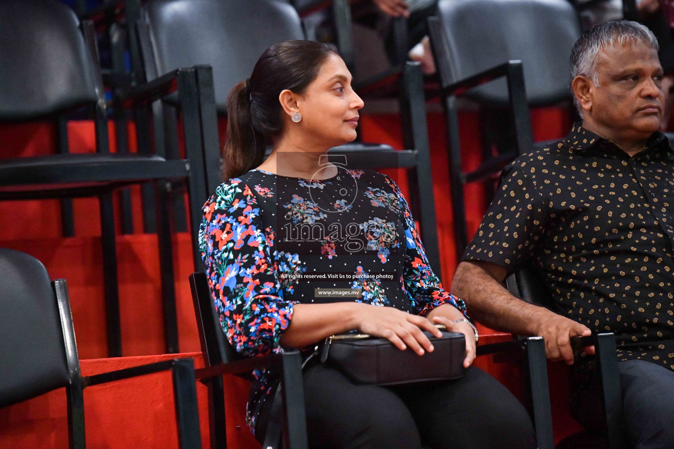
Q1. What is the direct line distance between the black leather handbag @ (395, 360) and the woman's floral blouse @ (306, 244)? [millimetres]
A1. About 346 millimetres, straight-line.

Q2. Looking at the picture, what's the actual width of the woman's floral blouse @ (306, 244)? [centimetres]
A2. I'd estimate 42.9 centimetres.

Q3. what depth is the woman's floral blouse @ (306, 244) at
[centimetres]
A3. Looks like 236.4 centimetres.

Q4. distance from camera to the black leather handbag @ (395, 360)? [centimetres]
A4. Looks like 214.5 centimetres.

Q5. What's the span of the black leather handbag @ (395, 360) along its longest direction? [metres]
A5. Best guess, 0.260 metres.

